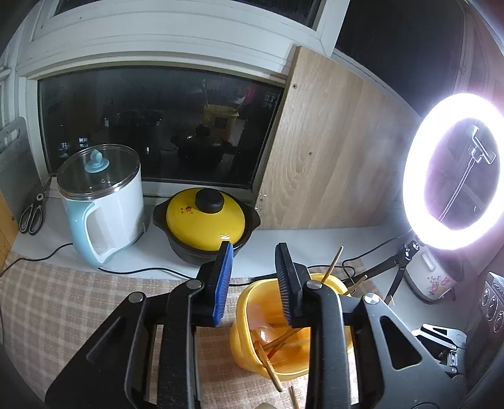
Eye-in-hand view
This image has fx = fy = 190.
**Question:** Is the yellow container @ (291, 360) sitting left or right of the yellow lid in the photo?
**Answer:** right

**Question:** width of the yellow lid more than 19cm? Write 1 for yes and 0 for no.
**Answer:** 0

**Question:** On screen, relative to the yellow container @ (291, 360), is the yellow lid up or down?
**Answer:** up

